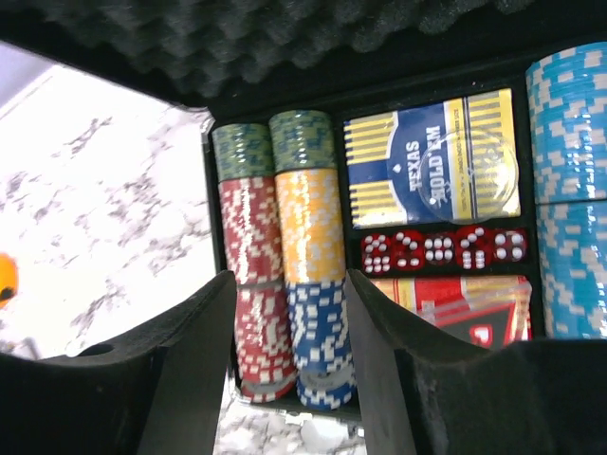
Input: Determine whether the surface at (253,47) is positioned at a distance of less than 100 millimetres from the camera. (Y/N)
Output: N
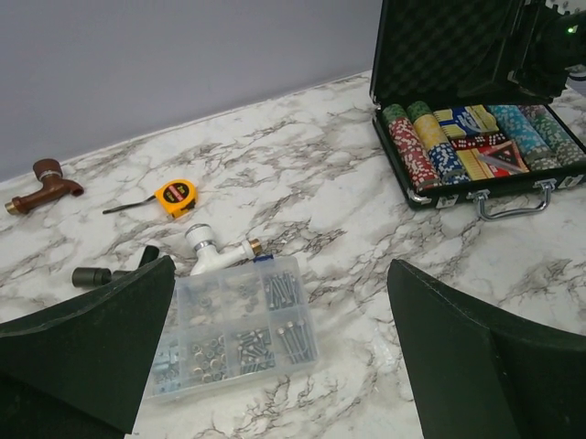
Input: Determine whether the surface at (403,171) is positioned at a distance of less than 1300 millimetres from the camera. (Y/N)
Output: Y
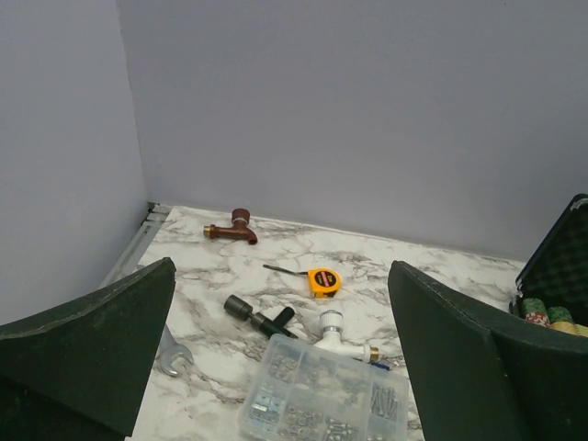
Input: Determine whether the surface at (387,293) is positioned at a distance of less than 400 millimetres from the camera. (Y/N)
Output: N
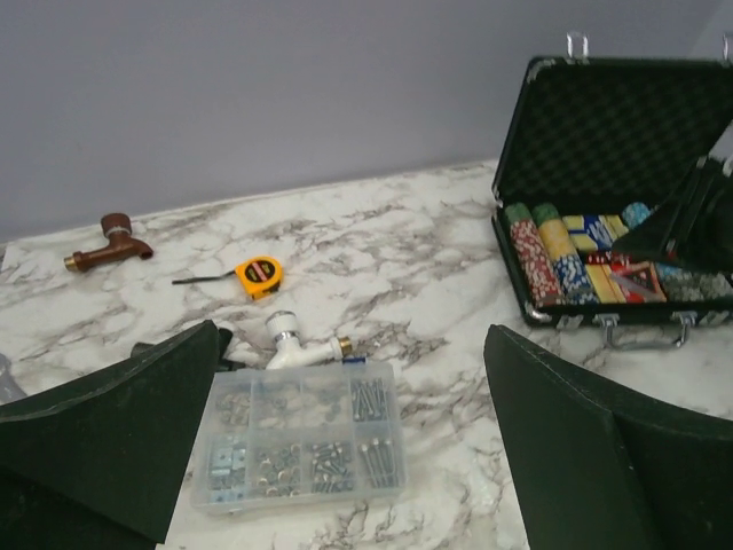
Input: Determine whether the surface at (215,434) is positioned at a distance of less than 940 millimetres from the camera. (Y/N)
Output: Y
